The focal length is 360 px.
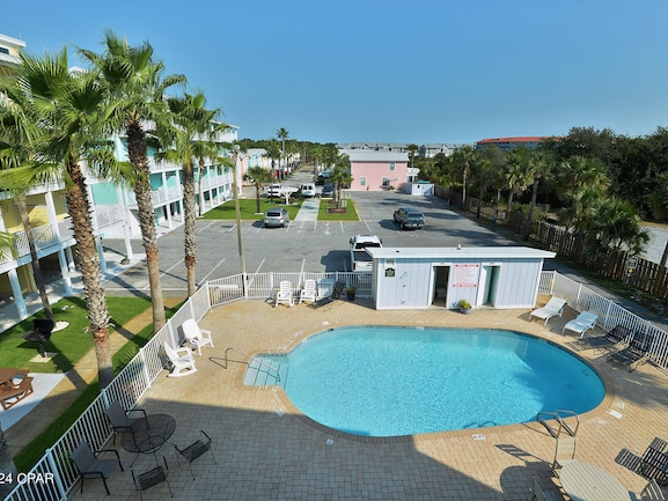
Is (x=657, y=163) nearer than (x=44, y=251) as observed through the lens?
No

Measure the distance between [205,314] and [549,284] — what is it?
51.0 ft

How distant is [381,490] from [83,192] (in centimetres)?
885

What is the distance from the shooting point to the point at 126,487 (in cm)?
713

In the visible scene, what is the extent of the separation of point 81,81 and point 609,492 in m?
12.8

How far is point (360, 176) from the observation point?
59.7 metres

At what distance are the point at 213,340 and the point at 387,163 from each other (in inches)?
1998

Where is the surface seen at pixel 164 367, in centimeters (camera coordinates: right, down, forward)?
(-522, 362, 1118)

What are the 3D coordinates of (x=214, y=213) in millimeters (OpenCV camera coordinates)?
(-13033, -4061, 39462)

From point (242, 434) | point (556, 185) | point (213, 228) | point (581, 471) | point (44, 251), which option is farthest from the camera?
point (213, 228)

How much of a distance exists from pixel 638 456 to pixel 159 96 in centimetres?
1610

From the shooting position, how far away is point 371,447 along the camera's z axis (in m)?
8.14

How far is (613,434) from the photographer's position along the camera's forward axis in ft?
27.9

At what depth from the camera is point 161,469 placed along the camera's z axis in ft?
23.3

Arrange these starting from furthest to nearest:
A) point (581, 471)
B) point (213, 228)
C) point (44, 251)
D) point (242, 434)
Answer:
point (213, 228)
point (44, 251)
point (242, 434)
point (581, 471)

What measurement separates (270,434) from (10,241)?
6366mm

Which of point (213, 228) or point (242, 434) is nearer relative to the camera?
point (242, 434)

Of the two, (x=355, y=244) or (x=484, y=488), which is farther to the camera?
(x=355, y=244)

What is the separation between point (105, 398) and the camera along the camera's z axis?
810cm

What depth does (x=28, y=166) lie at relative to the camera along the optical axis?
6923 mm

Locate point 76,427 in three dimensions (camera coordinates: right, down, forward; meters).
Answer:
(-5.17, 3.57, 7.31)

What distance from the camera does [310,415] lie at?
10053 millimetres

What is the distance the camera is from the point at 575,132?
48033mm
